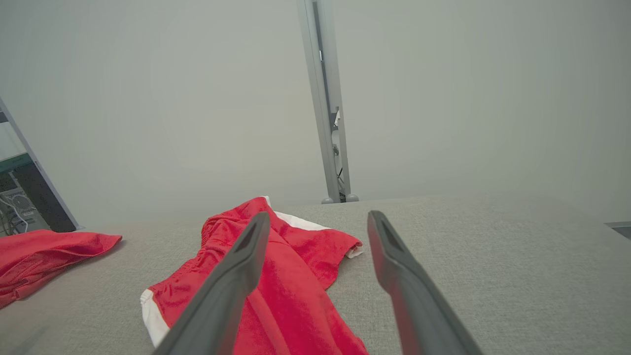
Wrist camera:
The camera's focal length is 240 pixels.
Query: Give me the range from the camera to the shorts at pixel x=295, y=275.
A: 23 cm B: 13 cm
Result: A
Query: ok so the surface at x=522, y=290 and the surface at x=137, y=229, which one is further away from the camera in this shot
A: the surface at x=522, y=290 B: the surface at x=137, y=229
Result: B
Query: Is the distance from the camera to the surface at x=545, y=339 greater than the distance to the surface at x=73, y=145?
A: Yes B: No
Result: B
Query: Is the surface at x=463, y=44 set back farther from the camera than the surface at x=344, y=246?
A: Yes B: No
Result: A
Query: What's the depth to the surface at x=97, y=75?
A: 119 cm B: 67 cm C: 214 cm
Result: B
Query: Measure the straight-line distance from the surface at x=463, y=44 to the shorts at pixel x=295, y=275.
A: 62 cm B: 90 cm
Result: A
